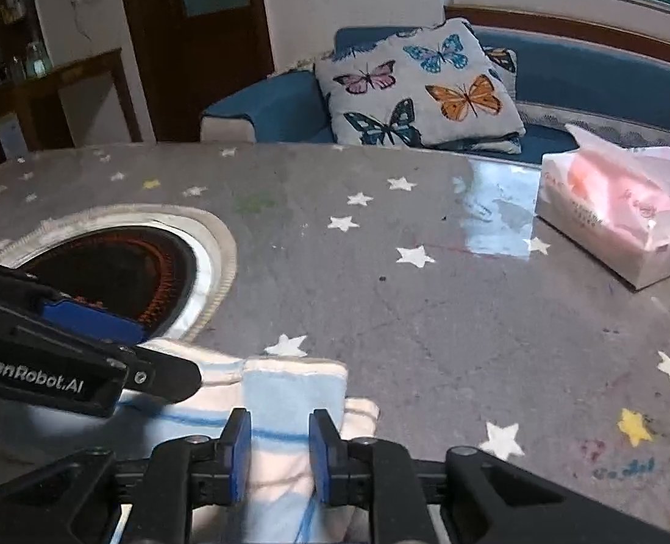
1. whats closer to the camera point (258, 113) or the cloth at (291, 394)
The cloth at (291, 394) is the nearer one.
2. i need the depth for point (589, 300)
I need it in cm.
Around 27.8 cm.
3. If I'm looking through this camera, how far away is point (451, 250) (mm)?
It's 335 mm away.
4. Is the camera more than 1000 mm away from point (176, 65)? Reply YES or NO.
YES.
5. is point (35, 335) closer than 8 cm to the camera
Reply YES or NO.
NO.
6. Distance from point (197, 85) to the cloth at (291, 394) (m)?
The distance is about 2.648 m.
